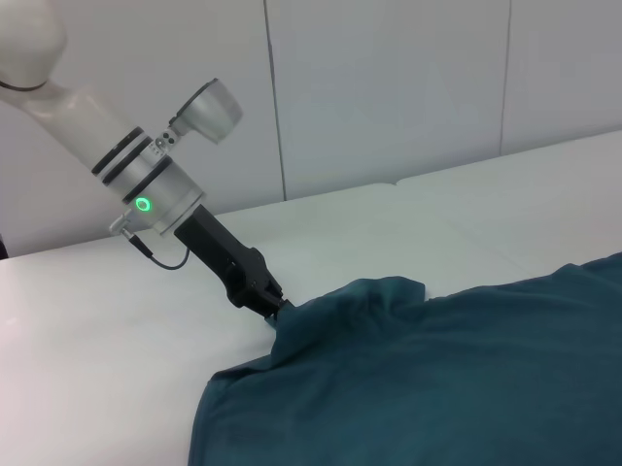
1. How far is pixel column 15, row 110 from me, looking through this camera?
69.9 cm.
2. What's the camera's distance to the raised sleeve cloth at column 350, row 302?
56.1 cm.
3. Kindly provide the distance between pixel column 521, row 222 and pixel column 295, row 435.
42.5 cm.
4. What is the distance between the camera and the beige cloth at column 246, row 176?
I can't tell, because I don't see any beige cloth.
